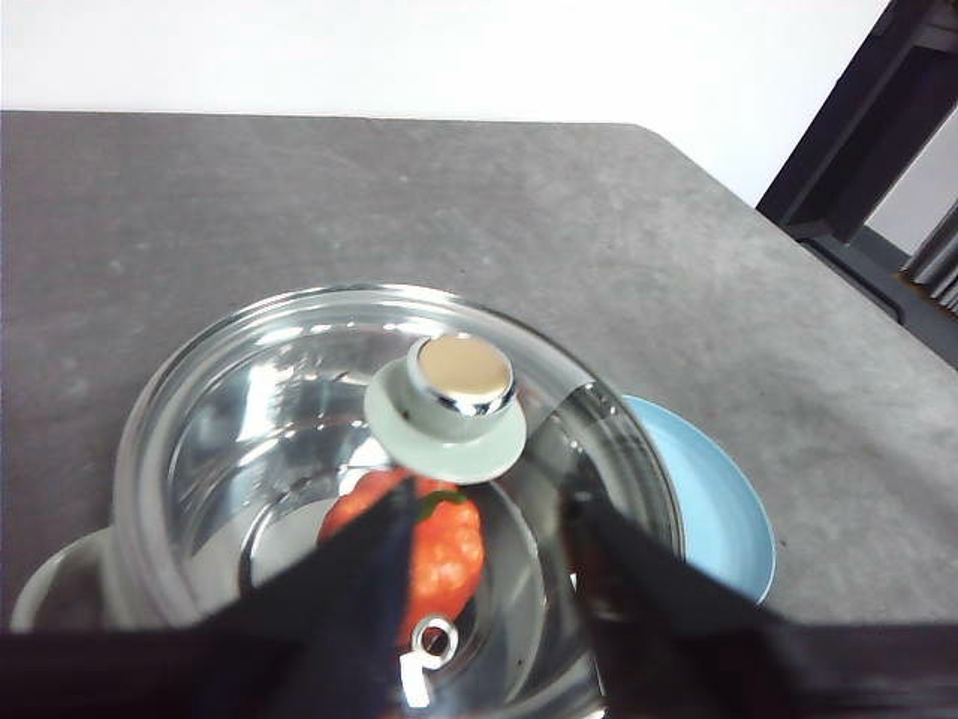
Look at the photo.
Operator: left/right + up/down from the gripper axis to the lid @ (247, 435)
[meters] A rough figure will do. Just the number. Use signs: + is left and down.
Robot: 0.12, 0.08
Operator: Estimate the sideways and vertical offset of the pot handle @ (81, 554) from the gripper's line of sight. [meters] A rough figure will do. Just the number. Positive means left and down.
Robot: 0.15, 0.08
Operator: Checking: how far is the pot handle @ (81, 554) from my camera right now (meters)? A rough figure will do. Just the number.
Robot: 0.25
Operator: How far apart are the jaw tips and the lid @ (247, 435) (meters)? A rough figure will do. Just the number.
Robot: 0.25
